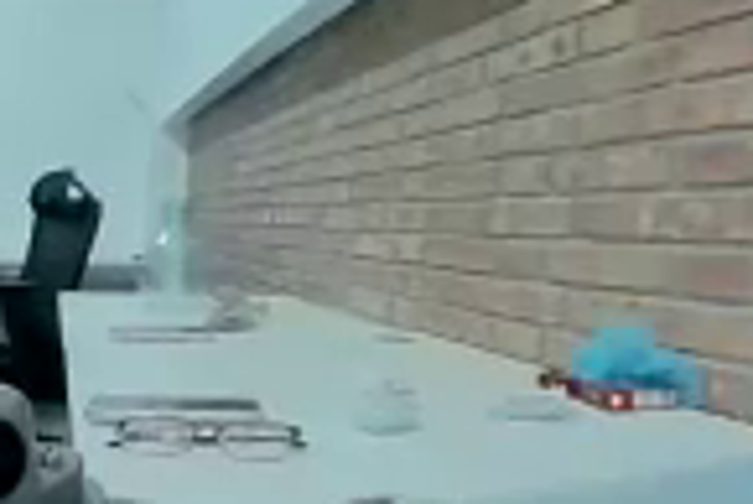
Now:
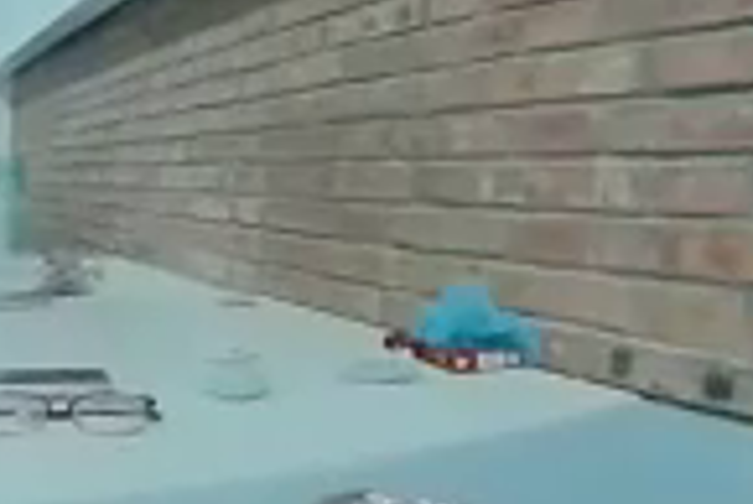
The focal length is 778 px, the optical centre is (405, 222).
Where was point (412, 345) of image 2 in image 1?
[567, 382]
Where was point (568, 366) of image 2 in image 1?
[729, 406]
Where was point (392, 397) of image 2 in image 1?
[542, 433]
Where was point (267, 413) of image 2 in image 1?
[413, 445]
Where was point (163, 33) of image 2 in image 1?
[330, 76]
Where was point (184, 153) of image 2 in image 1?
[350, 191]
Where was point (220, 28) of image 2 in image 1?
[383, 69]
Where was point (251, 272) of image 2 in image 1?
[411, 309]
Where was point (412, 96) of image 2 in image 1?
[569, 129]
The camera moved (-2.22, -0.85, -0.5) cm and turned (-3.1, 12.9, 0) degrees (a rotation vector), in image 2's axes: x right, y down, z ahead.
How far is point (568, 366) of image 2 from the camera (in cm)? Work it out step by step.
Match in image 1: (729, 406)
Lens distortion: too large to triangulate
Depth by eye ~ 79.4 cm
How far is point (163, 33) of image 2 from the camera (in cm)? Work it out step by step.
Match in image 1: (330, 76)
Lens distortion: too large to triangulate
Depth by eye ~ 172.9 cm
